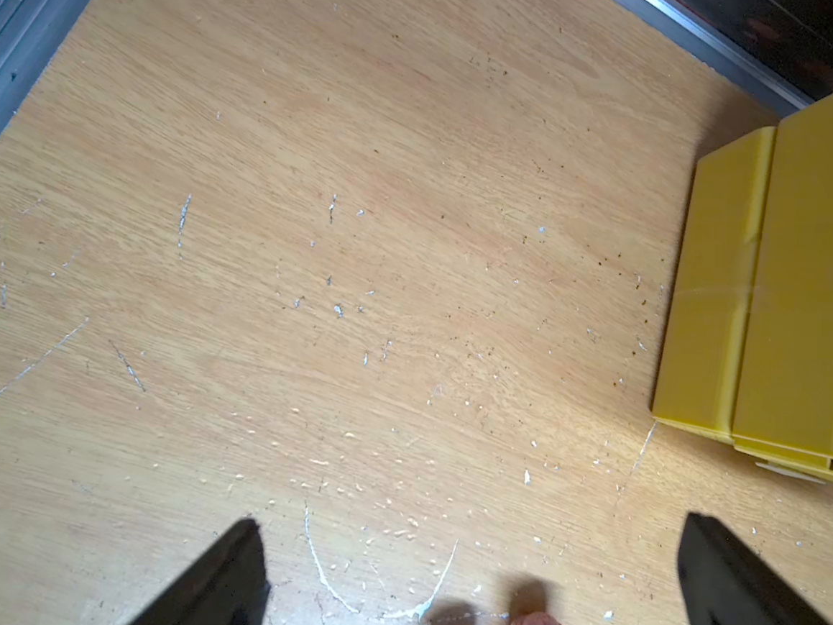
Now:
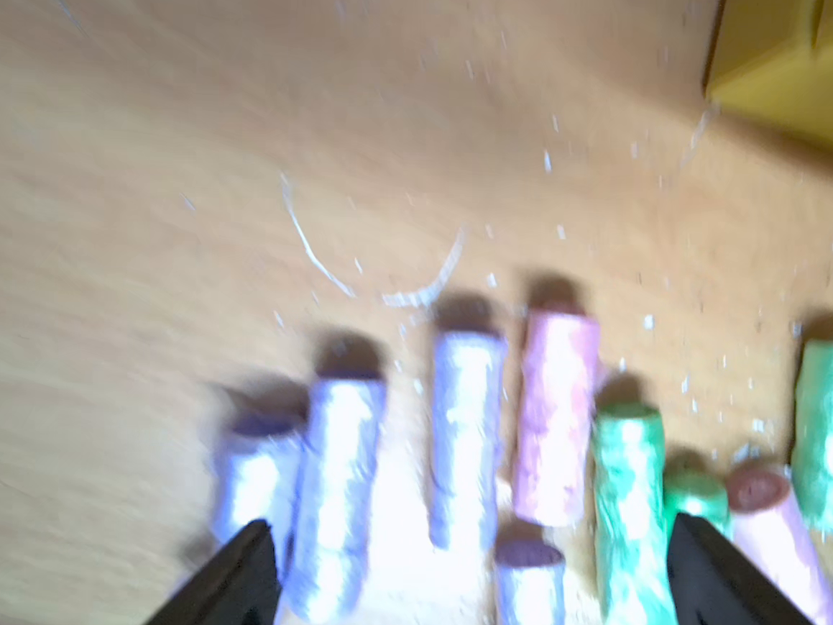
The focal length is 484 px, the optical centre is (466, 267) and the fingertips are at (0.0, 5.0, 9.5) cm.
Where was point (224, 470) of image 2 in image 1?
out of view
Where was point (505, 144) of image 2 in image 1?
[493, 466]
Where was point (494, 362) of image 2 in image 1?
out of view
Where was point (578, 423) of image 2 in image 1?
out of view
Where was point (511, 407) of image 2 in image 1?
out of view
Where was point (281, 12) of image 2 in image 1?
[316, 365]
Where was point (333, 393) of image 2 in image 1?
out of view
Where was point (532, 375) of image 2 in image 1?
out of view
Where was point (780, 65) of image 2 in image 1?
[707, 435]
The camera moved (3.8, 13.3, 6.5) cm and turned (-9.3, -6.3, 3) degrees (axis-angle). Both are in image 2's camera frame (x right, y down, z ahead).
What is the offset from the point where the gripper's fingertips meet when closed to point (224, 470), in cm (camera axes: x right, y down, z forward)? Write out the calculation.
Match in image 1: out of view, so can't triangulate
Estimated depth ≈ 21.9 cm
Right of the camera ≈ -11.0 cm
Down from the camera ≈ 8.6 cm
Offset = (right, down, depth) − fingertips = (-11.0, 8.6, 21.9) − (0.0, 5.0, 9.5) = (-11.0, 3.6, 12.4) cm
Between the fingers? no
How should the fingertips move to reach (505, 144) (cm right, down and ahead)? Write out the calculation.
Match in image 1: (493, 466)
Lens distortion: small, but non-square pixels can throw off triangulation
Estimated depth ≈ 27.2 cm
Right of the camera ≈ 2.2 cm
Down from the camera ≈ -6.4 cm
Offset = (right, down, depth) − fingertips = (2.2, -6.4, 27.2) − (0.0, 5.0, 9.5) = (2.2, -11.4, 17.7) cm
Between the fingers? no
